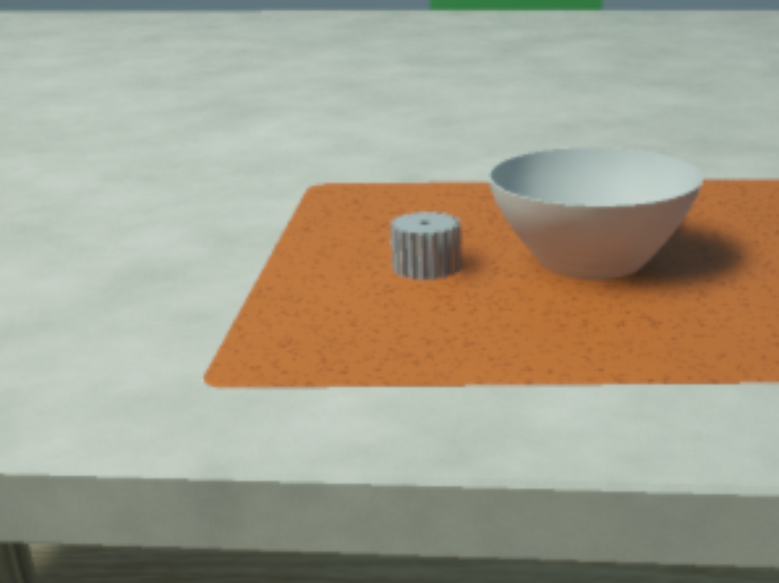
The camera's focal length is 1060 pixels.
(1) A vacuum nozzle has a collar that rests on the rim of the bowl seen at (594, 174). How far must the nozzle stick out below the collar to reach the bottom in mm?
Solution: 39
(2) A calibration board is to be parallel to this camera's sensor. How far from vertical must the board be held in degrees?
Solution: 22
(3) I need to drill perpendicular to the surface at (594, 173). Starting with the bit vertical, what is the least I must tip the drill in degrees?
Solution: 65
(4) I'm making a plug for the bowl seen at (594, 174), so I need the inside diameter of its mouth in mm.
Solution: 93
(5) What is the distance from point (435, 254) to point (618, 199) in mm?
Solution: 102
